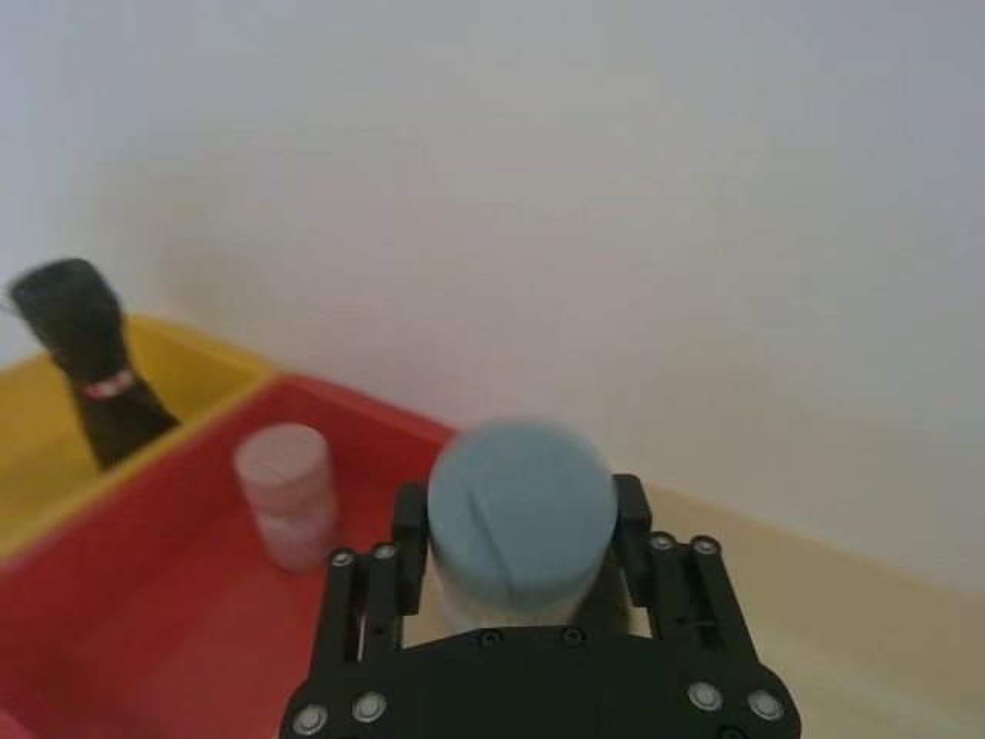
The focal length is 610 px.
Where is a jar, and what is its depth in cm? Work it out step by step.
Position in the image: (520, 518)
Edge pixels: (521, 421), (521, 616)
Span in pixels = 616 - 421 = 195 px
True span ~ 5.2 cm
Distance = focal length * true span / span in pixels = 610 * 5.2 / 195 = 16.3 cm
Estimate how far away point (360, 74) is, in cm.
29.8
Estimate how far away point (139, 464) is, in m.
0.349
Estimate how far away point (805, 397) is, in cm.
27.3
